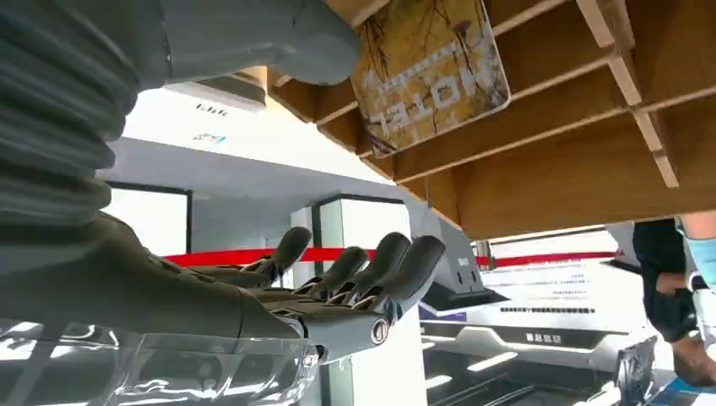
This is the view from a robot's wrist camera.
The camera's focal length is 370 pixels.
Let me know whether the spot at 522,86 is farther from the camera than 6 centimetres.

yes

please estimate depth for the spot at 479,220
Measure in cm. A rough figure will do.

approximately 21 centimetres

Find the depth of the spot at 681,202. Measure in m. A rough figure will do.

approximately 0.15 metres

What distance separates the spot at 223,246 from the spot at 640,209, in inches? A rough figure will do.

approximately 141 inches

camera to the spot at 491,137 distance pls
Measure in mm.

approximately 156 millimetres

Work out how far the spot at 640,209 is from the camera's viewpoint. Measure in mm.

approximately 161 millimetres

